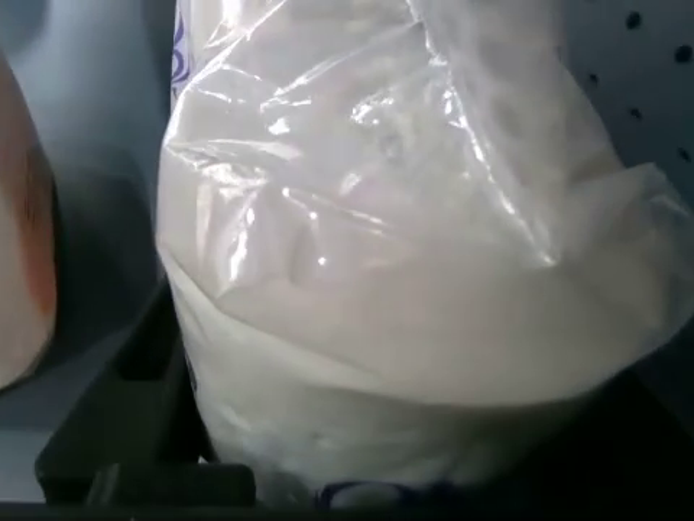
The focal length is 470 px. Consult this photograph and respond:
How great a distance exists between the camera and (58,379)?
6.89 inches

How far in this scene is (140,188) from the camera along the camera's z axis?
0.849 feet

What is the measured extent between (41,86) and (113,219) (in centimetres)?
13.8

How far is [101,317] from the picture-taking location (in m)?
0.20

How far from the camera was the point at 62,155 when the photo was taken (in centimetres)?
26.4

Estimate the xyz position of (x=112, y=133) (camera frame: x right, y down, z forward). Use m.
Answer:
(-0.147, -0.079, 0.284)

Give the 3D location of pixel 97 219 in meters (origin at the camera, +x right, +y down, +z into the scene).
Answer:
(-0.132, -0.022, 0.239)

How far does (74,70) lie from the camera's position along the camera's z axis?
0.32 meters

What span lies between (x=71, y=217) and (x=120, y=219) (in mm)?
25

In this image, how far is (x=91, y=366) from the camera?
0.593 feet

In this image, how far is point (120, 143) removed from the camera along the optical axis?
0.918 ft

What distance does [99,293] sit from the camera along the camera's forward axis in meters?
0.21

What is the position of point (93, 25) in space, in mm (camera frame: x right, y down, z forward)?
(-201, -186, 356)

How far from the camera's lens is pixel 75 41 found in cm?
33.9
